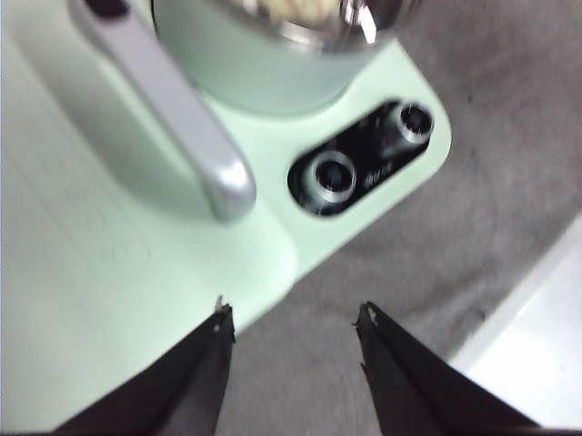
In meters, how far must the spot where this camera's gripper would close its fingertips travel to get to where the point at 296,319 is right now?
0.203

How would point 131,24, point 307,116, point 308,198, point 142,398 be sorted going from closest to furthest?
point 142,398, point 131,24, point 308,198, point 307,116

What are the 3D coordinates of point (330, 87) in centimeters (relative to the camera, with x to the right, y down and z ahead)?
(2.1, -8.4, 26.5)

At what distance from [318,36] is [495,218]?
28.3 centimetres

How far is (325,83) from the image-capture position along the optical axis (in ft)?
0.834

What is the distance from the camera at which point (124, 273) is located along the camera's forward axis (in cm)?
20.3

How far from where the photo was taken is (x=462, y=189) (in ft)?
1.315

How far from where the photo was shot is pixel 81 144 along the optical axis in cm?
20.9

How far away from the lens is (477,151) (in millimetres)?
418

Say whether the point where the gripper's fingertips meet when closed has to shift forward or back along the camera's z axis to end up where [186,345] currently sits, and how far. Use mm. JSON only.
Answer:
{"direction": "back", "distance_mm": 27}

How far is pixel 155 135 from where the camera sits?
22.1cm

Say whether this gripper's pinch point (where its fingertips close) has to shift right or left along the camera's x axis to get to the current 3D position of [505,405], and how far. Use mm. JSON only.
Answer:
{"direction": "right", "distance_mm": 35}

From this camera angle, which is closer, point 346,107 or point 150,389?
point 150,389

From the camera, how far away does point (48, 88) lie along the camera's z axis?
21.0 cm

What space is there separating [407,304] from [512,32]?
346 millimetres

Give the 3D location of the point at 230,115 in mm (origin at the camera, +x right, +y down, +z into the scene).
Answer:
(-45, -69, 277)

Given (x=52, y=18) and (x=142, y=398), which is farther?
(x=52, y=18)

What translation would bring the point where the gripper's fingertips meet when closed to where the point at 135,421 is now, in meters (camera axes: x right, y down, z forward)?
(-0.028, 0.005, -0.053)

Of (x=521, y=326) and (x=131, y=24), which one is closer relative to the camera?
(x=131, y=24)

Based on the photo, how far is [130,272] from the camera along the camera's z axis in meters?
0.204

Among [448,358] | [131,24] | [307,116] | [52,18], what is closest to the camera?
[131,24]

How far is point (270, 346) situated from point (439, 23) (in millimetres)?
372

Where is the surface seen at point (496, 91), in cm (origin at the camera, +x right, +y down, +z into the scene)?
(21.3, -13.7, 44.5)

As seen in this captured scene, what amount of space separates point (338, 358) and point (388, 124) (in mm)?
184

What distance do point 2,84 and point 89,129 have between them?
45mm

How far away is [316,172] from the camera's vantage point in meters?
0.268

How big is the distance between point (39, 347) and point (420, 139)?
0.265 m
